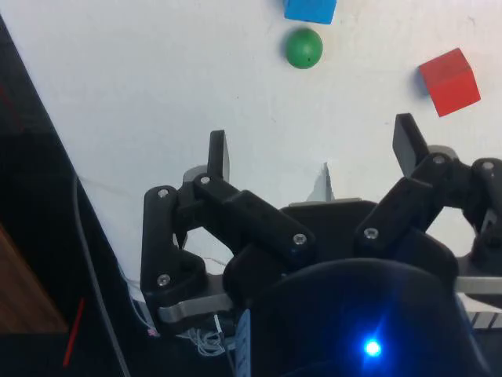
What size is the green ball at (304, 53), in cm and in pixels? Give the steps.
True size ~ 4.2 cm
Edge pixels: (304, 28), (304, 67)
Size in pixels = 67 - 28 = 39 px
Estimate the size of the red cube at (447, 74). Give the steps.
True size ~ 6.5 cm
Edge pixels: (440, 57), (461, 107)
Size in pixels = sqrt((461 - 440)**2 + (107 - 57)**2) = 54 px
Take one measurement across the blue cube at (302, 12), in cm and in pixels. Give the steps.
True size ~ 4.8 cm
Edge pixels: (285, 12), (333, 12)
Size in pixels = 333 - 285 = 48 px
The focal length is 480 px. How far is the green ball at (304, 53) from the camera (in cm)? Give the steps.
Depth = focal length * true size / size in pixels = 480 * 4.2 / 39 = 51.7 cm
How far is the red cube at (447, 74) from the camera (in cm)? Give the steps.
Depth = focal length * true size / size in pixels = 480 * 6.5 / 54 = 57.8 cm
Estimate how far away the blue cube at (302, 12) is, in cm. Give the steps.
Depth = focal length * true size / size in pixels = 480 * 4.8 / 48 = 48.0 cm
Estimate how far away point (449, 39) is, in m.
0.559
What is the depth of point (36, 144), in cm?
147.3
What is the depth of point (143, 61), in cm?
58.7
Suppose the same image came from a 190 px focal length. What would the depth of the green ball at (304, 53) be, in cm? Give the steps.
Depth = focal length * true size / size in pixels = 190 * 4.2 / 39 = 20.5 cm
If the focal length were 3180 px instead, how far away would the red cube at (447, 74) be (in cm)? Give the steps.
Depth = focal length * true size / size in pixels = 3180 * 6.5 / 54 = 382.8 cm
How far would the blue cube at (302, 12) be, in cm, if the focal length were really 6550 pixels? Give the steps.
Depth = focal length * true size / size in pixels = 6550 * 4.8 / 48 = 655.0 cm
